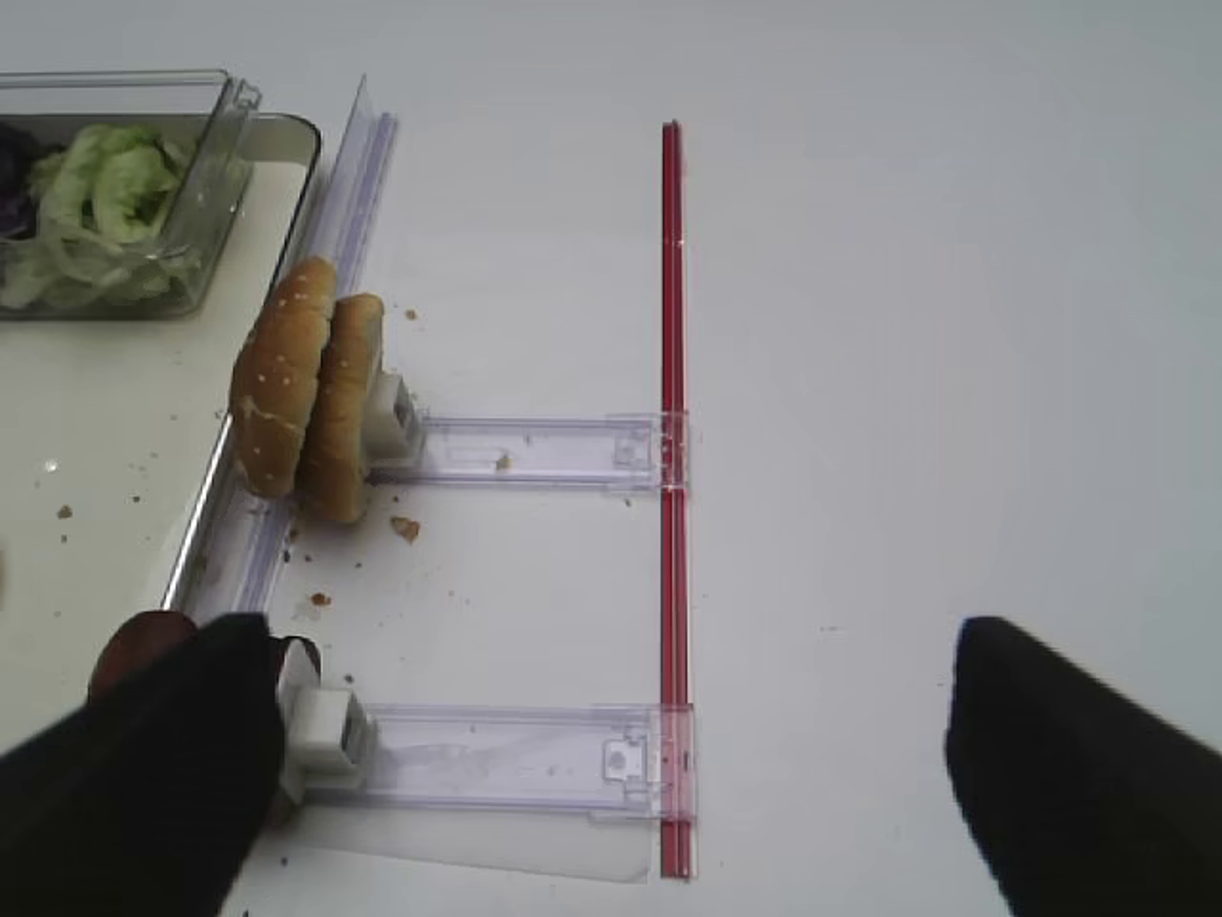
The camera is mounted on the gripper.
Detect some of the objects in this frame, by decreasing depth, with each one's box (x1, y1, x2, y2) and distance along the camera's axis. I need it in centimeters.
1. clear plastic container: [0, 71, 260, 319]; 43.9 cm
2. green lettuce: [0, 124, 199, 309]; 43.8 cm
3. white tray: [0, 115, 321, 749]; 41.1 cm
4. clear plastic dispenser rail: [370, 415, 685, 491]; 40.2 cm
5. clear plastic dispenser rail: [162, 78, 397, 623]; 38.1 cm
6. white plastic block: [363, 371, 422, 464]; 37.1 cm
7. clear plastic dispenser rail: [306, 705, 695, 821]; 32.6 cm
8. red strip: [661, 122, 693, 879]; 30.8 cm
9. white plastic block: [286, 690, 361, 774]; 29.0 cm

